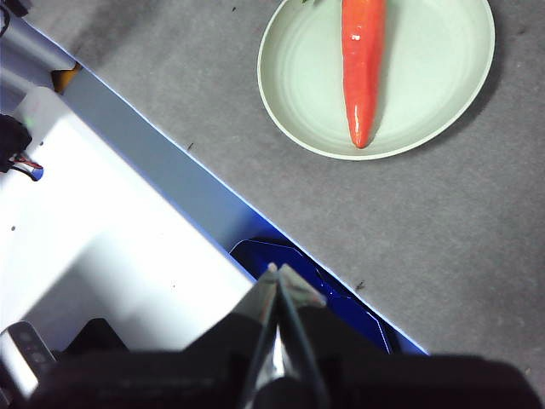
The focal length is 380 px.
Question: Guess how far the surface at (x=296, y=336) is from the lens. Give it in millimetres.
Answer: Roughly 92 millimetres.

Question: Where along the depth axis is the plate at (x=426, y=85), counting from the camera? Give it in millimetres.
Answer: Roughly 328 millimetres.

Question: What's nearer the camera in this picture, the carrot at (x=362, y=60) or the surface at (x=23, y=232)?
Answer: The carrot at (x=362, y=60).

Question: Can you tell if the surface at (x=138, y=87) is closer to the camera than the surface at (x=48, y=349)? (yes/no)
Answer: No.

